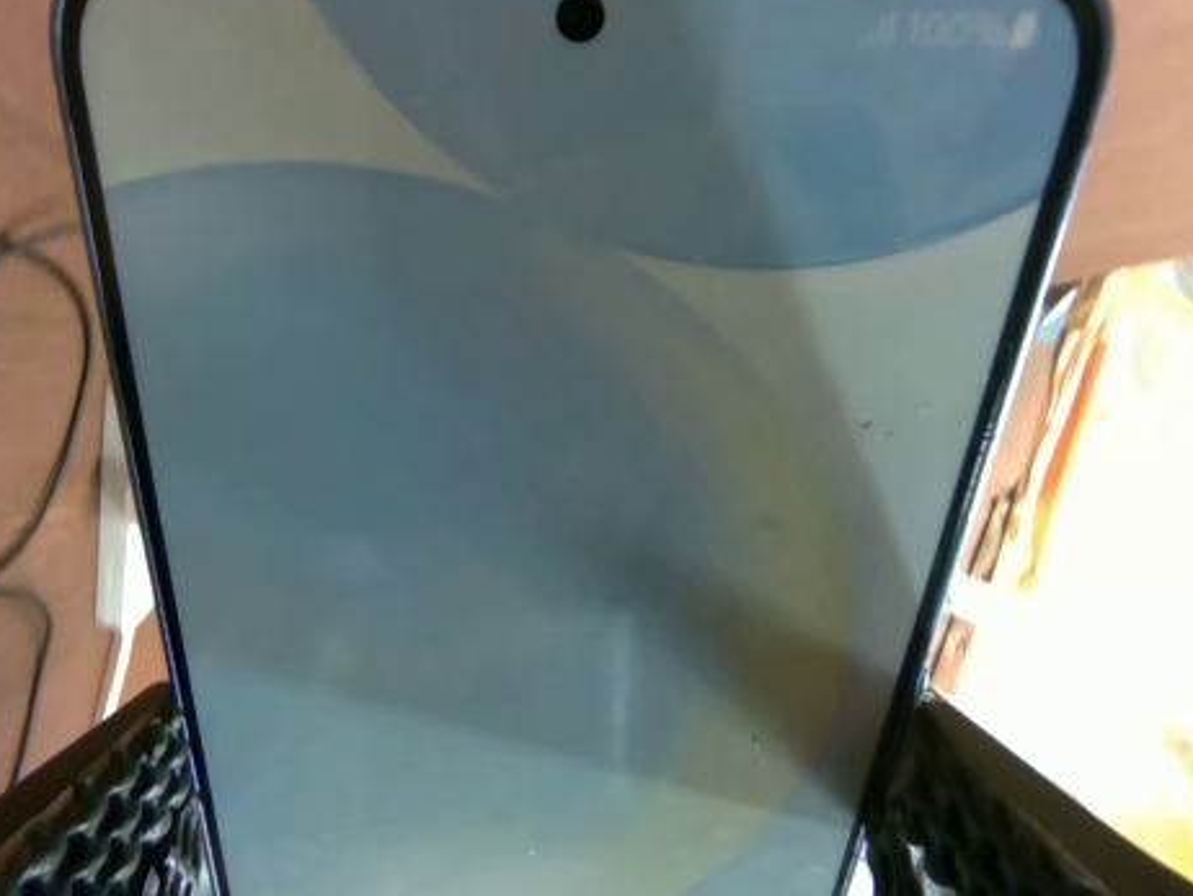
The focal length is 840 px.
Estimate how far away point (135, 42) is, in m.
0.06
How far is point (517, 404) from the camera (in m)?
0.07
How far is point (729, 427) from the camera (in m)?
0.07
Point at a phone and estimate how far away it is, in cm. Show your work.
Pixel: (571, 241)
Opposite edges: (127, 431), (987, 431)
Span in the image = 987 - 127 = 860 px
Real span ≈ 7.3 cm
Depth = focal length × real span / span in the image = 840 × 7.3 / 860 = 7.1 cm
